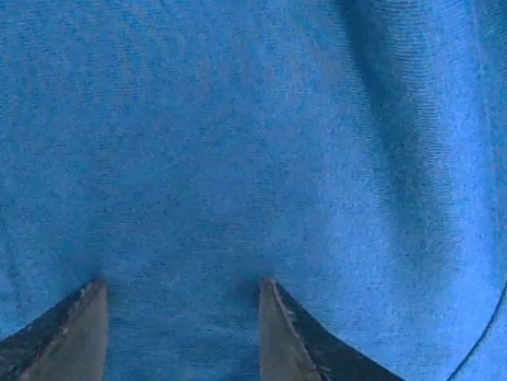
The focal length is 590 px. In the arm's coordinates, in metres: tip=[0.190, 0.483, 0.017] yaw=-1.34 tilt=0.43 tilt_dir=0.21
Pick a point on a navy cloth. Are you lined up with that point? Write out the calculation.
Navy cloth: pixel (367, 85)
Spot straight below the gripper: (180, 294)
Error right in the image ≈ 0.040 m
Error up in the image ≈ 0.053 m
Image right, in the arm's axes = (cos(yaw), sin(yaw)) = (cos(-1.34), sin(-1.34)) = (0.229, -0.973)
Image up, in the arm's axes = (-sin(yaw), cos(yaw)) = (0.973, 0.229)
Move = error right * image right + error up * image up = 0.040 * (0.229, -0.973) + 0.053 * (0.973, 0.229) = (0.061, -0.027) m
Target = tip + move = (0.190, 0.483) + (0.061, -0.027) = (0.251, 0.456) m
Distance to move = sqrt(0.061^2 + (-0.027)^2) = 0.067 m
Lined up (within 0.02 m)? 0.067 >= 0.02, so no
